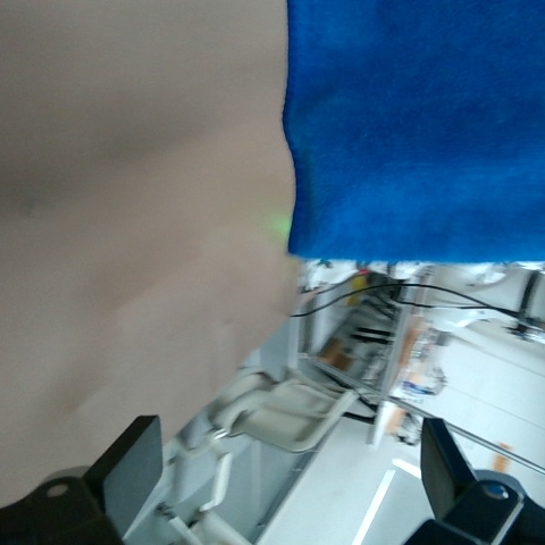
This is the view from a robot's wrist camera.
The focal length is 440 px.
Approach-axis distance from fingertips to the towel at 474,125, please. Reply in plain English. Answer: The gripper's remaining advance to be level with the towel at 474,125 is 3.1 cm.
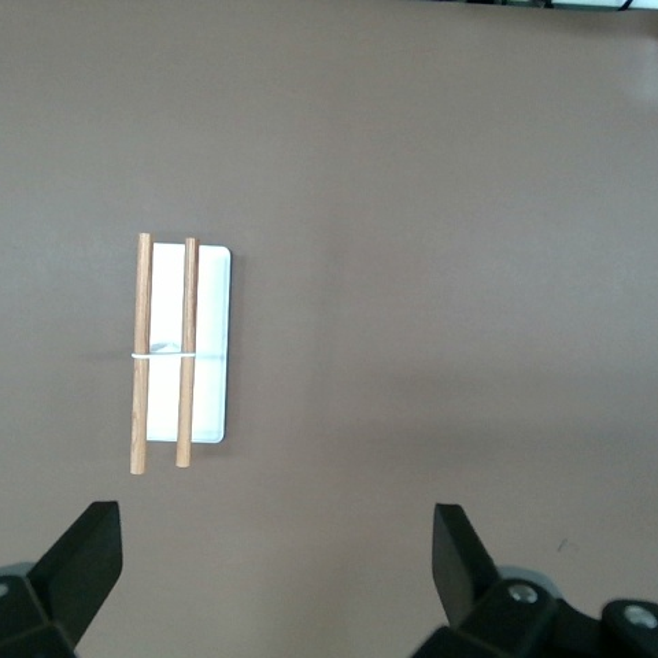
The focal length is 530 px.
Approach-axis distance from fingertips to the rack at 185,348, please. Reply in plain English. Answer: The gripper's remaining advance to be level with the rack at 185,348 is 38.6 cm.
